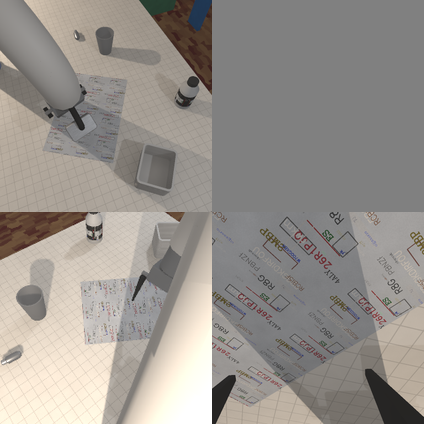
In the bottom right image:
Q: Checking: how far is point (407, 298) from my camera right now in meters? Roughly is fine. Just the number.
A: 0.17
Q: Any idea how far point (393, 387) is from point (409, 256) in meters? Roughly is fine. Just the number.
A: 0.16
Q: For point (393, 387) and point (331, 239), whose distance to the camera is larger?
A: point (393, 387)
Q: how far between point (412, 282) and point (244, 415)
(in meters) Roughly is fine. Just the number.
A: 0.29
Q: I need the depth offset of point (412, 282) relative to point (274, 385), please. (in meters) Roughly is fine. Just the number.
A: -0.09
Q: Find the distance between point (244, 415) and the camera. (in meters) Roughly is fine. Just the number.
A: 0.31
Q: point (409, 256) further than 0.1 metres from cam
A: yes
